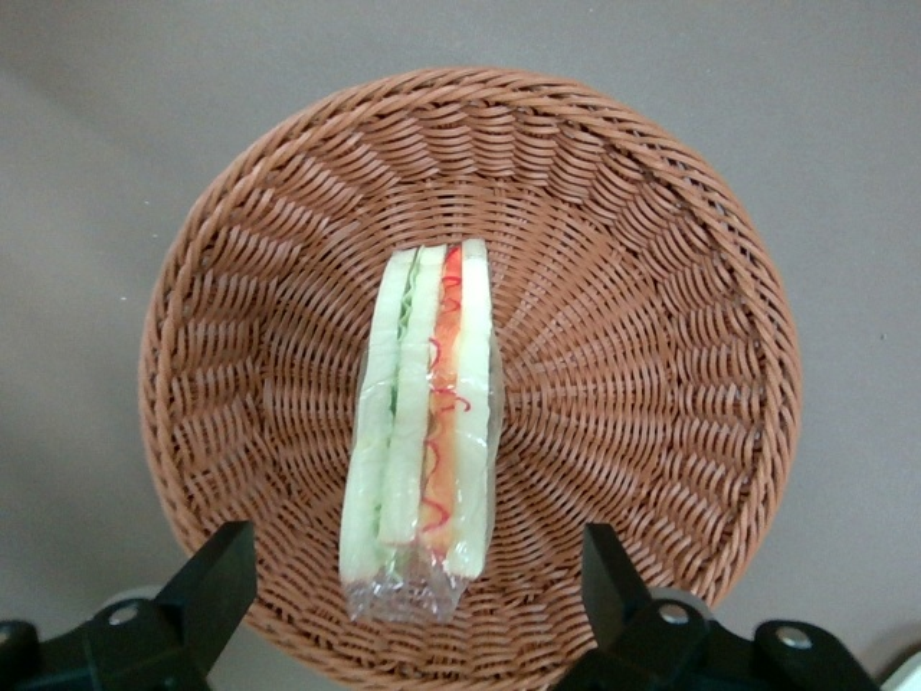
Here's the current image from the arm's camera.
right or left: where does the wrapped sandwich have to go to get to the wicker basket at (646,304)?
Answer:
Right
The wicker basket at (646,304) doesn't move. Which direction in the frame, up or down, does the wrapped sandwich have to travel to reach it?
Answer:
Up
